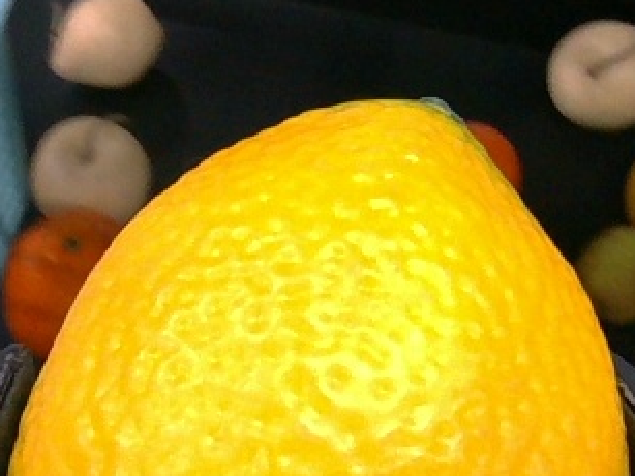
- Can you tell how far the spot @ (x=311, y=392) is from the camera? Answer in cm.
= 7
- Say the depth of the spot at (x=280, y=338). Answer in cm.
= 7
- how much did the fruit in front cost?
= can't tell from the photo
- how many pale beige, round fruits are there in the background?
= three
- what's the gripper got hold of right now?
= it looks like it's holding a big yellow-orange citrus fruit with bumpy skin.
